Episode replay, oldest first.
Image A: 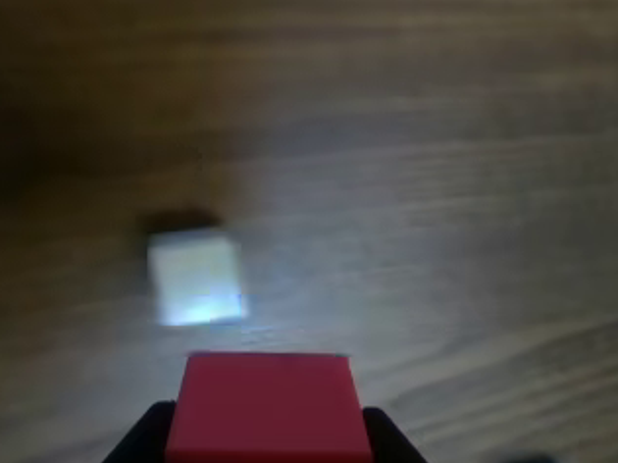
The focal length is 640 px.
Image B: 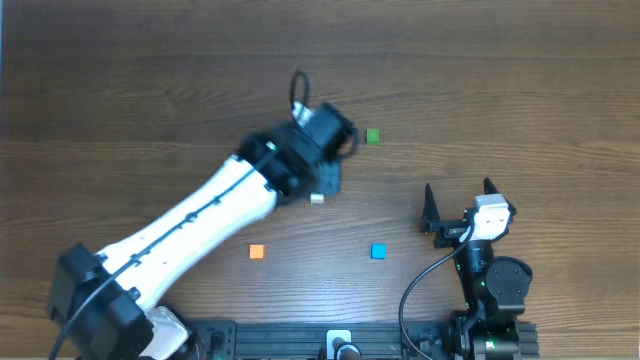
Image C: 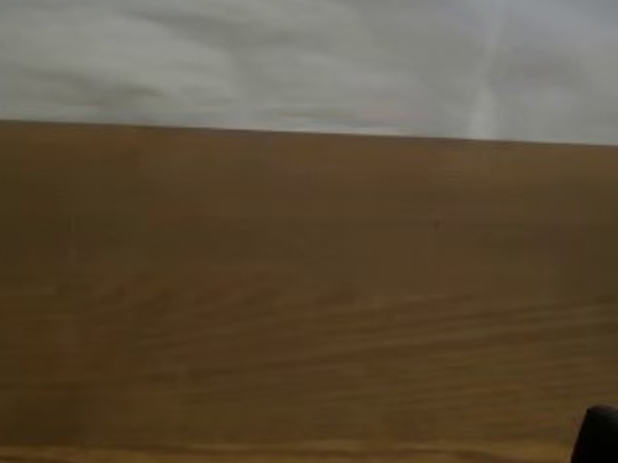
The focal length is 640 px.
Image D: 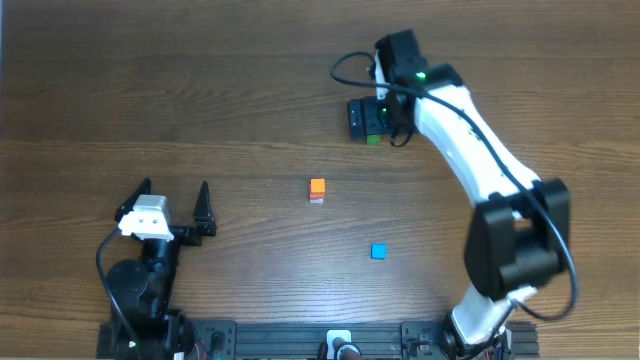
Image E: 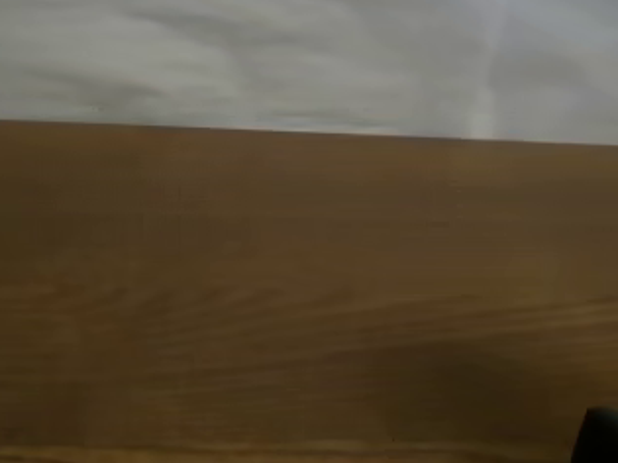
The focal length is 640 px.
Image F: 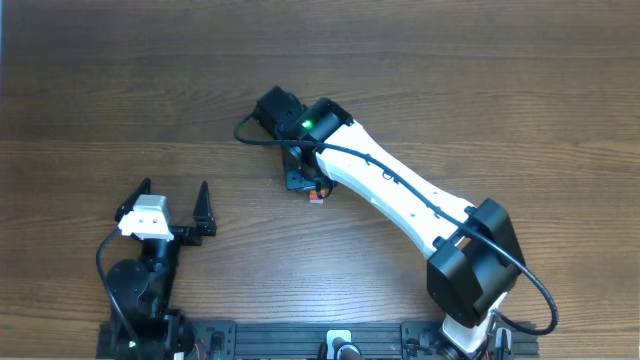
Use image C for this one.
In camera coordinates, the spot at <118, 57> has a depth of 59.5 centimetres.
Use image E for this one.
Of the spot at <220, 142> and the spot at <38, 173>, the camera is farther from the spot at <220, 142>.
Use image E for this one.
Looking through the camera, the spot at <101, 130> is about 61.1 centimetres away.
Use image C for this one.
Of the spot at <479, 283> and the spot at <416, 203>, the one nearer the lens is the spot at <479, 283>.
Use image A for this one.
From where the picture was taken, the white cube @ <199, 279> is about 20.9 centimetres away.
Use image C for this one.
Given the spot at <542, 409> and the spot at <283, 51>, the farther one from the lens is the spot at <283, 51>.
